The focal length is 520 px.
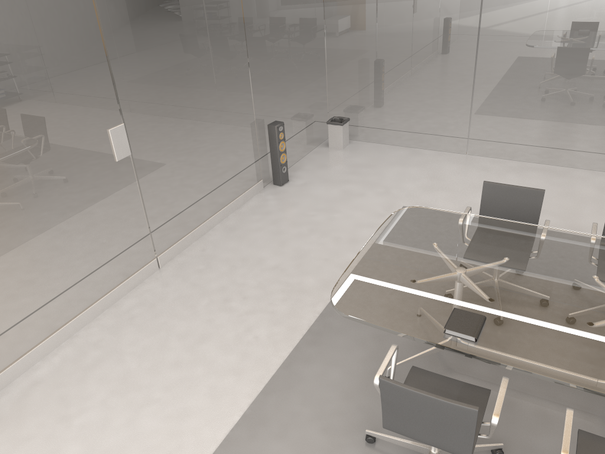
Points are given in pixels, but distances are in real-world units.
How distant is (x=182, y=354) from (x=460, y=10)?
4.55 meters

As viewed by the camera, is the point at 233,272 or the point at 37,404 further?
the point at 233,272

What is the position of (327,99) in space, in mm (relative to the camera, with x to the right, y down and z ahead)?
(321, -1677, 6869)

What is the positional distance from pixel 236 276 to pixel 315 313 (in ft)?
2.80

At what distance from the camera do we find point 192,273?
448cm

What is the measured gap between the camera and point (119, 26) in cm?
373

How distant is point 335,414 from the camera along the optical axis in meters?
3.10

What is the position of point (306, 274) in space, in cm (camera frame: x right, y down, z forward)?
(3, 40, 437)

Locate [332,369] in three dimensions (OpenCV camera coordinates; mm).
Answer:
(194, 925, 3412)

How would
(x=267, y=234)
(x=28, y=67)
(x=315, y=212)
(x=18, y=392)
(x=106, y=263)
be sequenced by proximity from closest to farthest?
(x=28, y=67) < (x=18, y=392) < (x=106, y=263) < (x=267, y=234) < (x=315, y=212)

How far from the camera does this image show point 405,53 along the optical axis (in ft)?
20.1

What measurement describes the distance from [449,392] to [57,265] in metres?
2.71

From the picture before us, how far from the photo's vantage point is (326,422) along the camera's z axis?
305 cm

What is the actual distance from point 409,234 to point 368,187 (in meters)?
2.35

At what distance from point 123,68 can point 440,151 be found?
13.2 feet

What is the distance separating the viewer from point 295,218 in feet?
17.1

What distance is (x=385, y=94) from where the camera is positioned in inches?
255

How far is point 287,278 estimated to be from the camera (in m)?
4.33

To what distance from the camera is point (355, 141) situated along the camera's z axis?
6959 millimetres

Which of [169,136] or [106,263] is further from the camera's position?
[169,136]

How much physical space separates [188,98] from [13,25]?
161cm

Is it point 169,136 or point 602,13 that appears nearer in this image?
point 169,136

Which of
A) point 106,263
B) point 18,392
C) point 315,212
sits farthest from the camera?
point 315,212
